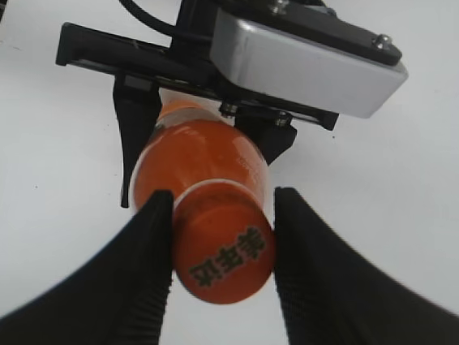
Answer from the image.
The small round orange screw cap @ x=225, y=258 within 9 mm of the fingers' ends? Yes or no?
no
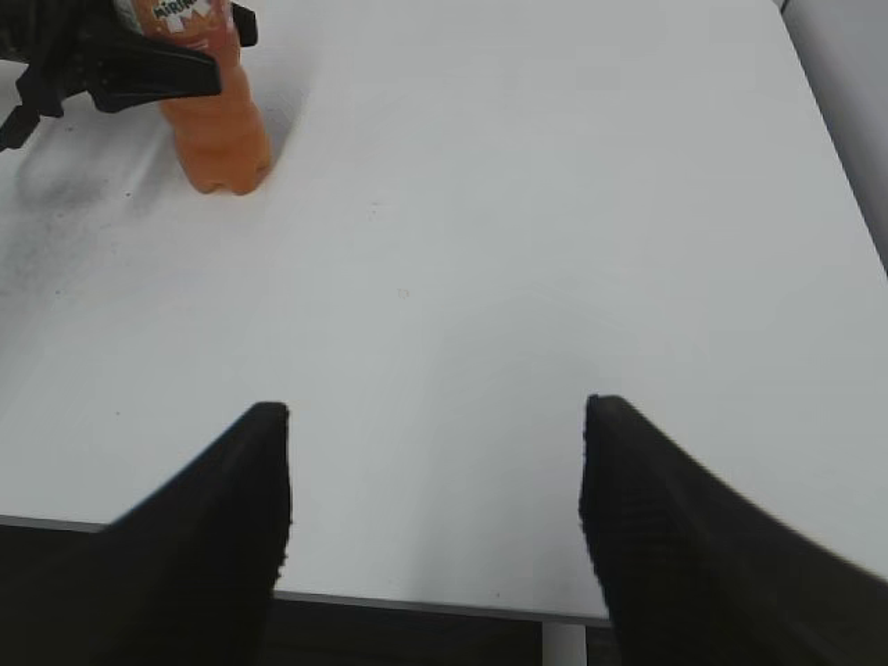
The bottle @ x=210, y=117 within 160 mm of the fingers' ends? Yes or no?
no
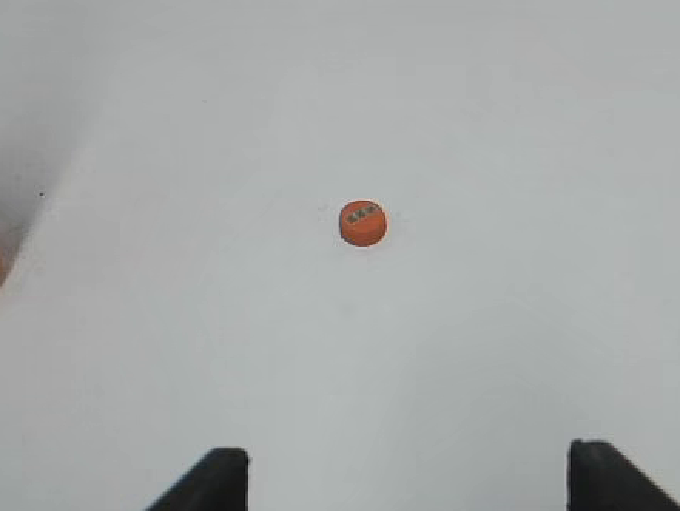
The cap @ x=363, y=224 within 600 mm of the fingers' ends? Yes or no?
yes
